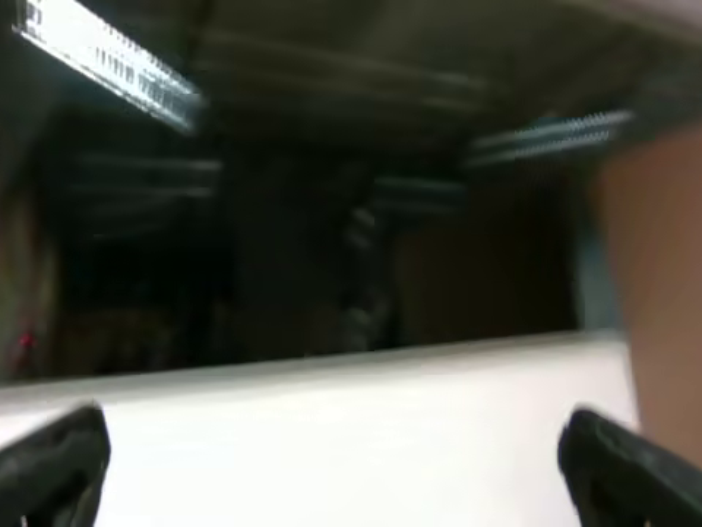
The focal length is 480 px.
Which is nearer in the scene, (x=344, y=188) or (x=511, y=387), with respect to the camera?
(x=511, y=387)

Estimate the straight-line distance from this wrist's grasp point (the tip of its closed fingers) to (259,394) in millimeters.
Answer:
624

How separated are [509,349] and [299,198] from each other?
0.96 meters

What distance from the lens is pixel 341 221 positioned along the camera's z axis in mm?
1725

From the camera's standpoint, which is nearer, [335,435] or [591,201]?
[335,435]

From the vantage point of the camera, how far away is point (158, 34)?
87.9 cm

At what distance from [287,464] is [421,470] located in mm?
236

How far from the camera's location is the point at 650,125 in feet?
3.58

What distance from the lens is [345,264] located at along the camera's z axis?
5.585 feet

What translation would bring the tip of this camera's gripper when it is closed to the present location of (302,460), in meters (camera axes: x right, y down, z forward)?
(-0.068, 0.256, 0.600)

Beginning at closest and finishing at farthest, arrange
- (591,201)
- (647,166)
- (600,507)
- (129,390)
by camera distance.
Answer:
(600,507) < (129,390) < (647,166) < (591,201)

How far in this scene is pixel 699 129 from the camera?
997 mm

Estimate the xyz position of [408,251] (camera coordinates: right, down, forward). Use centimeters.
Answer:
(21.6, -4.7, 182.2)

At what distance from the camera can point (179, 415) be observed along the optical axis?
629mm

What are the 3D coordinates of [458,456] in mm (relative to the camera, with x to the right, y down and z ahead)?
(183, 330, 818)

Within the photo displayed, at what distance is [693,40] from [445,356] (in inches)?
27.27

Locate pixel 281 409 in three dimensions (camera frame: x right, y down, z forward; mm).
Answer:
(-103, 214, 694)

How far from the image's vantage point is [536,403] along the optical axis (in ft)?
3.02

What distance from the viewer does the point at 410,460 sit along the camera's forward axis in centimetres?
77.5

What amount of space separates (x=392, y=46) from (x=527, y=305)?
966 mm

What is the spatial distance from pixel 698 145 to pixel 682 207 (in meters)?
0.13

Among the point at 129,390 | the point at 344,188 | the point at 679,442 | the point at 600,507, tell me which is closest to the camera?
the point at 600,507

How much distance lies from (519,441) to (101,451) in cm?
91.6

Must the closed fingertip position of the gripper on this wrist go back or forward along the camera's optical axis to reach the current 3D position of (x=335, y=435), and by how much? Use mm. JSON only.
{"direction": "forward", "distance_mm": 629}

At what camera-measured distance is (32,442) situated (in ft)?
0.25

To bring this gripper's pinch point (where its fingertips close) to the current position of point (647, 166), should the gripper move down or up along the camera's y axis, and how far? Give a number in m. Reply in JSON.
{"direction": "up", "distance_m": 0.253}

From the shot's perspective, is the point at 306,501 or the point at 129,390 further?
the point at 306,501
